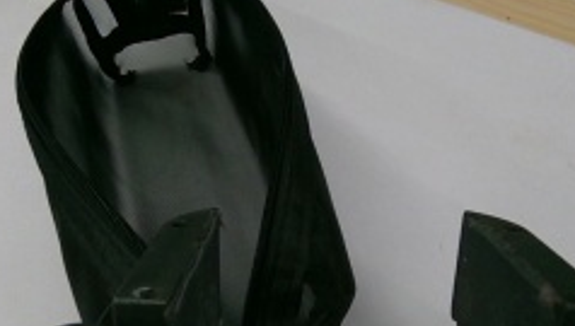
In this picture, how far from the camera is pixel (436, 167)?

Around 24.0 cm.

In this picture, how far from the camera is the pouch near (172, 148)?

Around 25.4 cm.

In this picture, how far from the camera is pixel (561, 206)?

Around 22.2 cm.

